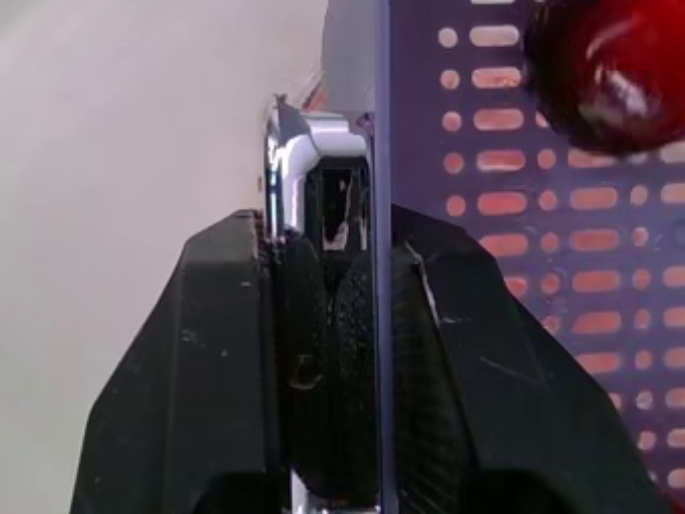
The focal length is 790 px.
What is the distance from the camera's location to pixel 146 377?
0.07m

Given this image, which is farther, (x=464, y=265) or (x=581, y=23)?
(x=581, y=23)

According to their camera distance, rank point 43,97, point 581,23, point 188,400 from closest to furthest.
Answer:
point 188,400, point 581,23, point 43,97

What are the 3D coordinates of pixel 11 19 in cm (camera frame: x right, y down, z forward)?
(-10.5, -7.5, 23.3)

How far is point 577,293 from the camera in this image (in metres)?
0.14

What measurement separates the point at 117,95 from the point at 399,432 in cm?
19.1

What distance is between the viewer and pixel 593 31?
12.1 centimetres

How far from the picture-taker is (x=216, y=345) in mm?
66

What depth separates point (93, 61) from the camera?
23.7cm

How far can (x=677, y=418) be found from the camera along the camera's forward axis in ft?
0.49

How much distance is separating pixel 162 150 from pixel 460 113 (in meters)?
0.13

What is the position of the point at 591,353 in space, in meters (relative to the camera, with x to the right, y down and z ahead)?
(0.043, 0.016, 0.146)

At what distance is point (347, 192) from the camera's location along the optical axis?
78mm

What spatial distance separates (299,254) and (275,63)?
0.18 metres

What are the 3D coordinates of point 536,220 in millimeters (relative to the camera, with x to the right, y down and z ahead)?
(33, -7, 140)

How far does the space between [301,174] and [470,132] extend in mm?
64

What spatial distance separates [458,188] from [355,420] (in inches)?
2.62

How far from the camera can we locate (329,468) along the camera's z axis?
0.08m

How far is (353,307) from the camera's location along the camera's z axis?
79mm

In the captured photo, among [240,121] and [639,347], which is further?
[240,121]

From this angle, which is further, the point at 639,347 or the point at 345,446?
the point at 639,347

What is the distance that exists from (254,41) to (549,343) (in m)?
0.20

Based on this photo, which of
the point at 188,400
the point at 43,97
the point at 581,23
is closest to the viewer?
the point at 188,400
